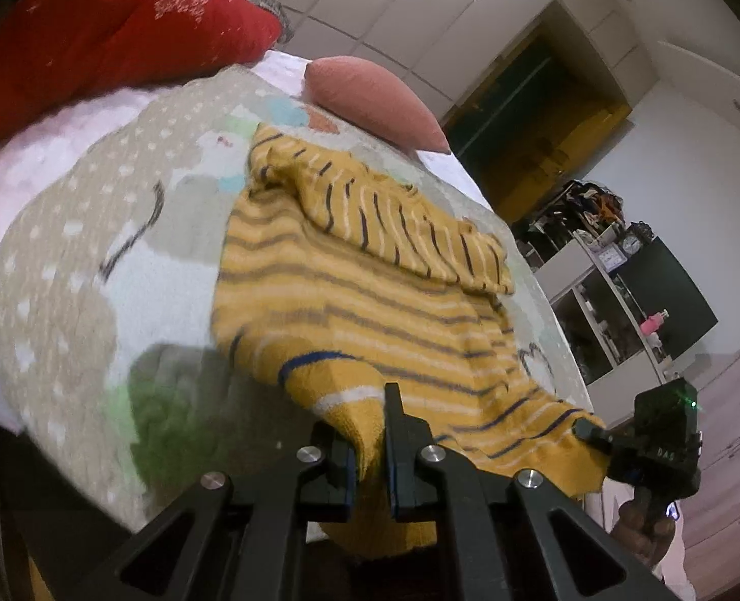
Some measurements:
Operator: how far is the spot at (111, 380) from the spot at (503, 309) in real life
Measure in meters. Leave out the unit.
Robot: 0.469
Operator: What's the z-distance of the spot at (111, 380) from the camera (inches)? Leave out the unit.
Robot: 5.3
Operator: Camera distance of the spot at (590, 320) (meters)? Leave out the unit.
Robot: 1.477
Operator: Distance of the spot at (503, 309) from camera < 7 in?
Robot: No
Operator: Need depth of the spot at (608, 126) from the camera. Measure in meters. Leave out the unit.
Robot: 1.857
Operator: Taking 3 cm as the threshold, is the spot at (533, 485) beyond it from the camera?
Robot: Yes
